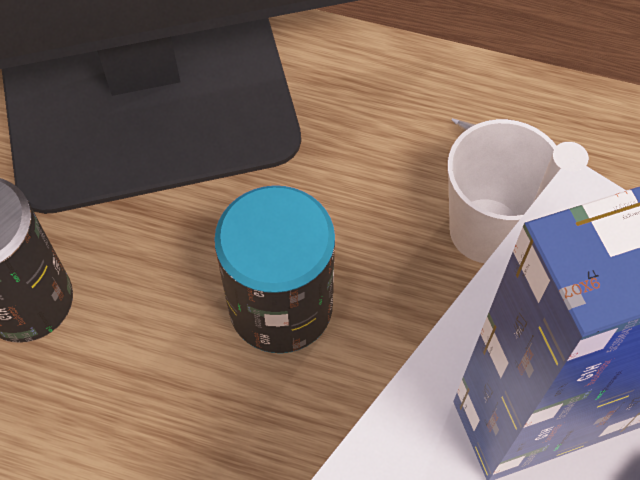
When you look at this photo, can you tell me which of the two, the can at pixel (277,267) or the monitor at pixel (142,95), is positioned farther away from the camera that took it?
monitor
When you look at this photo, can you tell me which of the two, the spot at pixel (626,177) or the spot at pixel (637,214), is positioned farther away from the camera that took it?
spot at pixel (626,177)
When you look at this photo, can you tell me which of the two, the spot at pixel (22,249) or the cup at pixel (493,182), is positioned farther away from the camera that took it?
cup at pixel (493,182)
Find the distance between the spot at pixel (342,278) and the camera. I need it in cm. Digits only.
69.0
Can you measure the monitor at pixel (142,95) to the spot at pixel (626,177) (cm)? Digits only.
38.1
